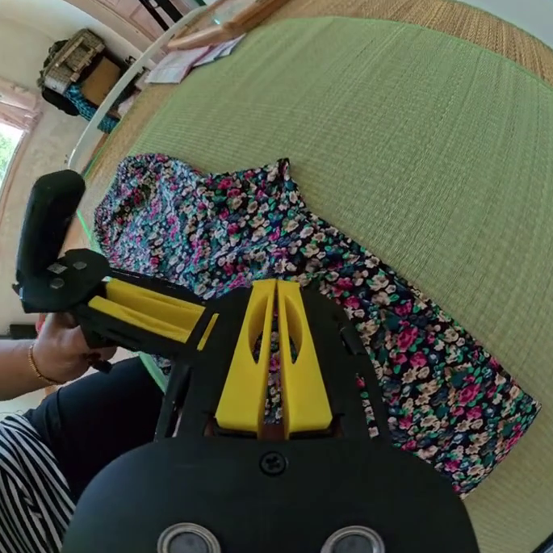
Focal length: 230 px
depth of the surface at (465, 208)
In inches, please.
5.5 in

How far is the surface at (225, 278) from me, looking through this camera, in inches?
8.2 in

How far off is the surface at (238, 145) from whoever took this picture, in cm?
24.8 cm

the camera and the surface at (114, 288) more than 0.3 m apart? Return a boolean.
false

